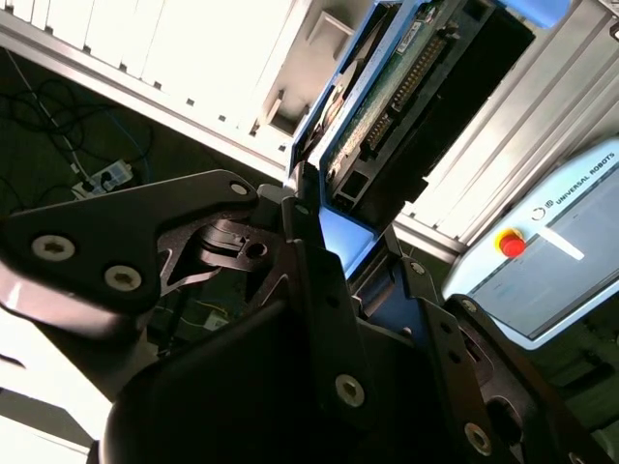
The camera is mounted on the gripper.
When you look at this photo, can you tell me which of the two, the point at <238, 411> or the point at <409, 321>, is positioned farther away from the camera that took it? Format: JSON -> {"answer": "point at <409, 321>"}
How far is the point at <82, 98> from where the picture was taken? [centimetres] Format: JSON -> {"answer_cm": 125}
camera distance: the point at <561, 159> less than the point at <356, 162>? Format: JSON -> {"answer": false}
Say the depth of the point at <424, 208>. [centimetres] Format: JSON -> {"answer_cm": 52}
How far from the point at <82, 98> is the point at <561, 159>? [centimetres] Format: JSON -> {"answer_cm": 135}
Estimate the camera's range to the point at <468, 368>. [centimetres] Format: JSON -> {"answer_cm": 9}
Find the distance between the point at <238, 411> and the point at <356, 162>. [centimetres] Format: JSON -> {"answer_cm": 9}
